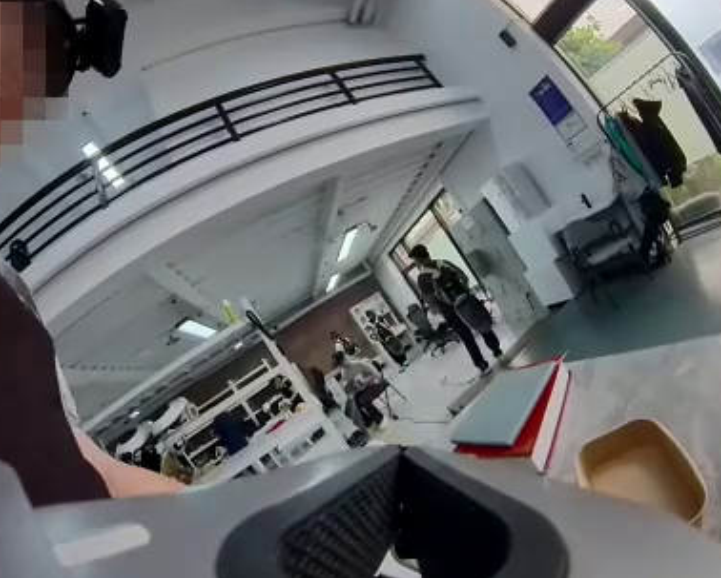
(1) Could you estimate how far the point at (323,258) is from the camera? Use a full sentence.
Solution: The z-distance from the camera to the point at (323,258) is 4.55m.
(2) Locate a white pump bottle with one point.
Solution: I can't spot any white pump bottle.
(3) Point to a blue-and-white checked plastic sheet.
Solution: This photo doesn't show any blue-and-white checked plastic sheet.
